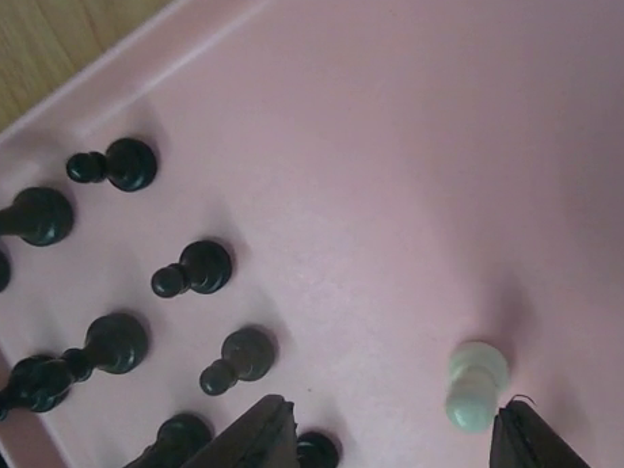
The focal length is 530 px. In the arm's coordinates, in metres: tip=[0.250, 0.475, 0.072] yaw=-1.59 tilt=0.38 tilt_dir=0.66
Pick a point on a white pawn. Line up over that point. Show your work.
White pawn: at (478, 365)
Spot straight below the gripper: (445, 335)
Offset right in the picture ~ 0.010 m
Offset up in the picture ~ -0.007 m
Picture right, in the arm's axes = (cos(yaw), sin(yaw)) = (cos(-1.59), sin(-1.59)) = (-0.019, -1.000)
Picture up, in the arm's axes = (-sin(yaw), cos(yaw)) = (1.000, -0.019)
Move = offset right * picture right + offset up * picture up = 0.010 * (-0.019, -1.000) + (-0.007) * (1.000, -0.019) = (-0.007, -0.010) m
Target = tip + move = (0.250, 0.475) + (-0.007, -0.010) = (0.243, 0.465) m
Length of the move = sqrt((-0.007)**2 + (-0.010)**2) = 0.012 m
Lined up before moving (within 0.02 m)? 0.012 < 0.02, so yes
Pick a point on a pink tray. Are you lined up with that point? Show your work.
Pink tray: at (535, 134)
Spot straight below the gripper: (445, 335)
Offset right in the picture ~ 0.021 m
Offset up in the picture ~ 0.053 m
Picture right, in the arm's axes = (cos(yaw), sin(yaw)) = (cos(-1.59), sin(-1.59)) = (-0.019, -1.000)
Picture up, in the arm's axes = (-sin(yaw), cos(yaw)) = (1.000, -0.019)
Move = offset right * picture right + offset up * picture up = 0.021 * (-0.019, -1.000) + 0.053 * (1.000, -0.019) = (0.053, -0.022) m
Target = tip + move = (0.250, 0.475) + (0.053, -0.022) = (0.303, 0.453) m
Length of the move = sqrt(0.053**2 + (-0.022)**2) = 0.057 m
Lined up (within 0.02 m)? 0.057 >= 0.02, so no
